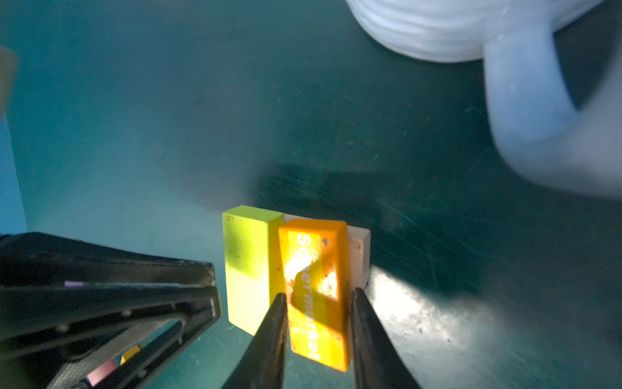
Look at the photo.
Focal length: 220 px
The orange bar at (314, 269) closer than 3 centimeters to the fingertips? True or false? true
